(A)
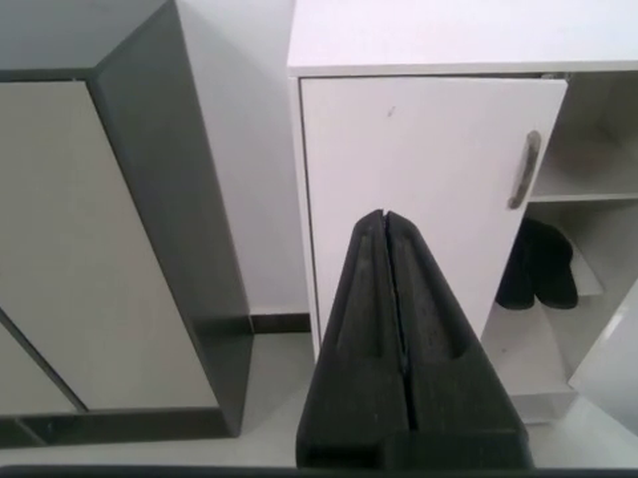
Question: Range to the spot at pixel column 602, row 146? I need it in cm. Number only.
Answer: 64.8

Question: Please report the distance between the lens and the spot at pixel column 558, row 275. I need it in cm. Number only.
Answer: 71.0

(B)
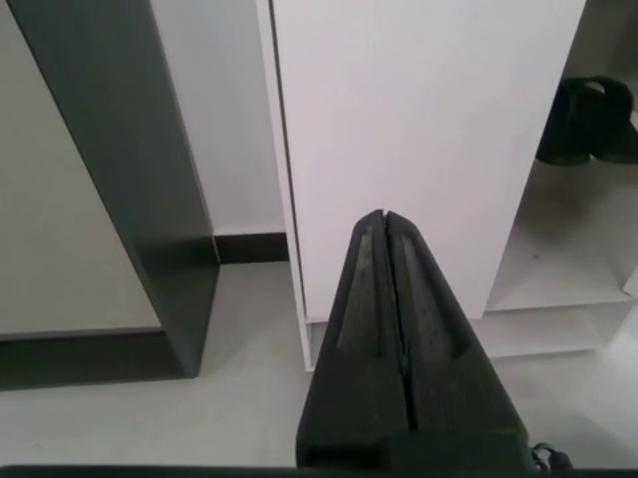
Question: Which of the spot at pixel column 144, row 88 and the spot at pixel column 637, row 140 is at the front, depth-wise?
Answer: spot at pixel column 637, row 140

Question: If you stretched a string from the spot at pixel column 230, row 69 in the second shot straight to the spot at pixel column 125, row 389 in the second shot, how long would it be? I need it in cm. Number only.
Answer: 52.0

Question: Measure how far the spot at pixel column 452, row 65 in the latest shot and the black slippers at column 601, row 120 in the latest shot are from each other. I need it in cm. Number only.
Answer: 29.7

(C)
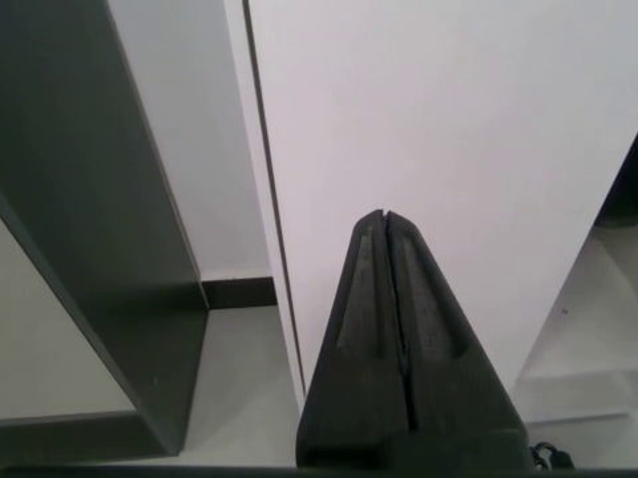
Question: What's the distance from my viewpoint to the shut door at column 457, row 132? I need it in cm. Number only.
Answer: 28.1

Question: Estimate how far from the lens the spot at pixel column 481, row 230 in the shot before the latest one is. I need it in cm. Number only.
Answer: 48.6

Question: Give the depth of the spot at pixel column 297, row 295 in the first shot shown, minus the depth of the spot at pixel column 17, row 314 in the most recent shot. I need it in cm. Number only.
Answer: 61.9

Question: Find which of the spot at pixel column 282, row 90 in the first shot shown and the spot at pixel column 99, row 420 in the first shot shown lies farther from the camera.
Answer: spot at pixel column 99, row 420 in the first shot shown

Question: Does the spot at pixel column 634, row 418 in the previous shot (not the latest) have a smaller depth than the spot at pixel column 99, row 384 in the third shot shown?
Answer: No.

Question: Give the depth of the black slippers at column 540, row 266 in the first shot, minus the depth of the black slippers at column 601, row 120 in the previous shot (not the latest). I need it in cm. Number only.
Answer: 19.3

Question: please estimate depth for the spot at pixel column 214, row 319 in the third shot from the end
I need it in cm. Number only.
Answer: 78.4

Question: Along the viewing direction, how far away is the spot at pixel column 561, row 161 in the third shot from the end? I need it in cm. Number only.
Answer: 62.9

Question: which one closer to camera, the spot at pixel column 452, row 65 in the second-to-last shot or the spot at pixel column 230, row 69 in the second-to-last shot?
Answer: spot at pixel column 452, row 65 in the second-to-last shot

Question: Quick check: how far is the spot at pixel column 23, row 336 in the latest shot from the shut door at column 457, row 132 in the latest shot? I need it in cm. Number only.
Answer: 42.9

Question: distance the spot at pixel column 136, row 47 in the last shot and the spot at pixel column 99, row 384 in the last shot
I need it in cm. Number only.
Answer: 38.9

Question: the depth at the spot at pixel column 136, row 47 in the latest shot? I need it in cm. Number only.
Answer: 53.0

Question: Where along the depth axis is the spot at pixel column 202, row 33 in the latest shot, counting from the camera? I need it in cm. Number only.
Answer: 51.6

